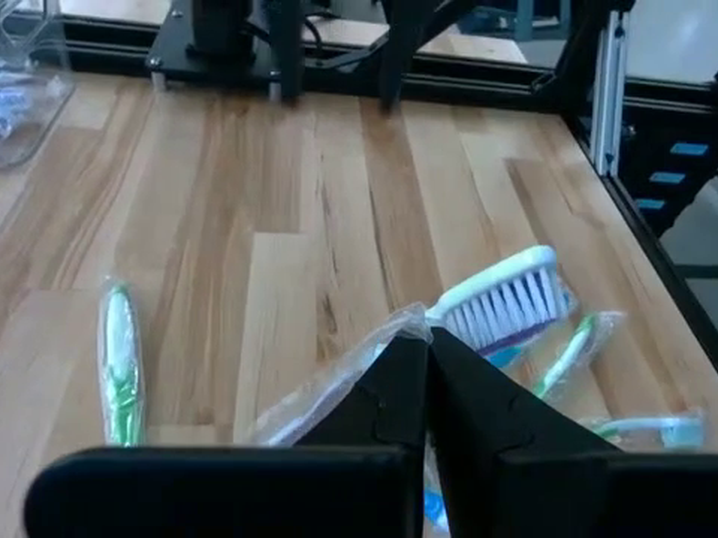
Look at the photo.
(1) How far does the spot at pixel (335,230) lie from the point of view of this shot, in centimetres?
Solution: 36.3
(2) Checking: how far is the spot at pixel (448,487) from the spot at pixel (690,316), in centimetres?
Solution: 35.2
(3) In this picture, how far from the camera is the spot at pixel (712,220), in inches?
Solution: 75.1
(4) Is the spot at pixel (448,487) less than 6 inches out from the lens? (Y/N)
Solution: Y
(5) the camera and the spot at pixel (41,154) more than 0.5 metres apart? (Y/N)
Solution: N
